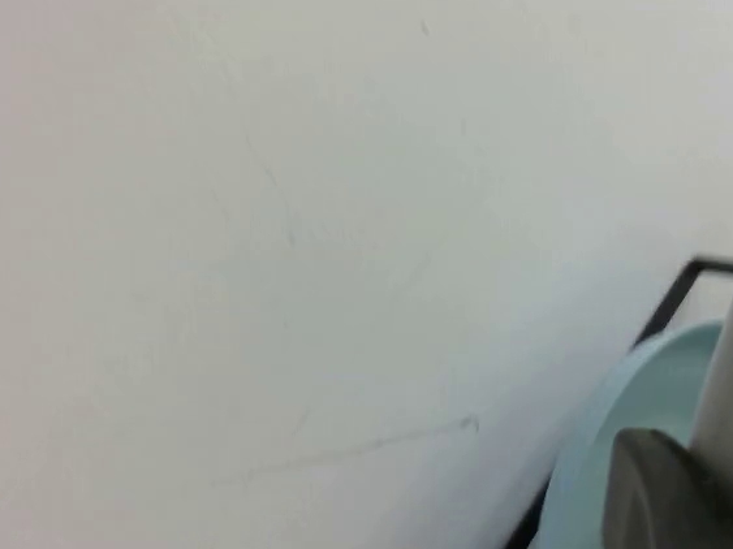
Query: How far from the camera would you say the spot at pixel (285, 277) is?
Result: Estimated at 28.9 cm.
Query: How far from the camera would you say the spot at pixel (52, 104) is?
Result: Estimated at 23.2 cm.
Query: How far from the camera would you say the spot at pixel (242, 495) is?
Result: Estimated at 29.4 cm.
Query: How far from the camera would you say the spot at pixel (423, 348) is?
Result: Estimated at 33.8 cm.
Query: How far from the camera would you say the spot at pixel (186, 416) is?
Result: Estimated at 27.4 cm.
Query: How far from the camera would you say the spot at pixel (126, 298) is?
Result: Estimated at 25.4 cm.
